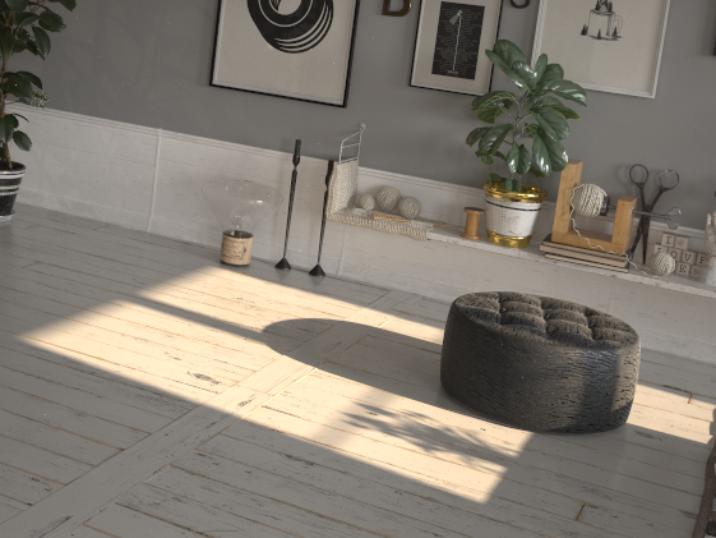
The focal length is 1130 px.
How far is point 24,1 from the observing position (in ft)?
18.6

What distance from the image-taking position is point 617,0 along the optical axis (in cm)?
528

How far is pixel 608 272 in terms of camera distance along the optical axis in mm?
5257

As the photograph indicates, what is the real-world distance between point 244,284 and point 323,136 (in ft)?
3.04

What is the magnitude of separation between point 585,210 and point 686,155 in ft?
1.78

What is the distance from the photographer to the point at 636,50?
17.4 feet

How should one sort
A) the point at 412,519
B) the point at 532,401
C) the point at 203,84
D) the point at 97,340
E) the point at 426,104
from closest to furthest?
the point at 412,519 → the point at 532,401 → the point at 97,340 → the point at 426,104 → the point at 203,84

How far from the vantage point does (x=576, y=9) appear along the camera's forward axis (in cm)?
535

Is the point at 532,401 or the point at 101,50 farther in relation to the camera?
the point at 101,50

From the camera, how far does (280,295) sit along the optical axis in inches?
217

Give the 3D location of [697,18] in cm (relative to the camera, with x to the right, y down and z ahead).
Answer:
(154, -114, 520)

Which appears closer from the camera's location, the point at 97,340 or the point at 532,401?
the point at 532,401

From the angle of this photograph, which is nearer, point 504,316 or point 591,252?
point 504,316

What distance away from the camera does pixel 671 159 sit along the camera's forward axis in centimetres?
536

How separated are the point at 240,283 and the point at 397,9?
5.23 ft

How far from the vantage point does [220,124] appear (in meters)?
6.15

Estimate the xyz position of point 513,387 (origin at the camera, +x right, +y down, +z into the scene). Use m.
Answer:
(0.55, 0.42, 4.20)

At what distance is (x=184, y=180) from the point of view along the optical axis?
6.29 metres

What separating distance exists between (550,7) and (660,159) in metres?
0.87

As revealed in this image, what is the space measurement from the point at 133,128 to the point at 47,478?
3368 millimetres

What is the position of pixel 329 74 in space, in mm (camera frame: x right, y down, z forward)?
(-143, -1010, 5850)

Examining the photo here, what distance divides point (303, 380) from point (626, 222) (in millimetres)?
1747

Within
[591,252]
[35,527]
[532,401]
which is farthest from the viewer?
[591,252]
